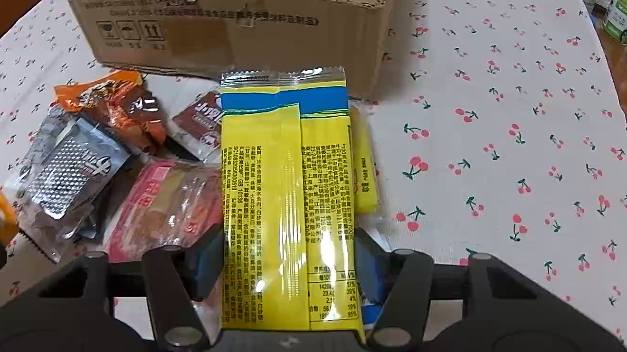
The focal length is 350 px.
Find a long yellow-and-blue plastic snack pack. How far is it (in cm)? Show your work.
Position in the image: (286, 146)
Edge pixels: (224, 202), (353, 201)
Apparent size = √((353 - 224)² + (202 - 201)²) = 129 px
Actual size ≈ 5.2 cm
Depth = focal length × actual size / apparent size = 350 × 5.2 / 129 = 14.1 cm
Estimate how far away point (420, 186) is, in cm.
19.8
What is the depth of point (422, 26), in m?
0.296
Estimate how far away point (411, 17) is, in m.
0.307
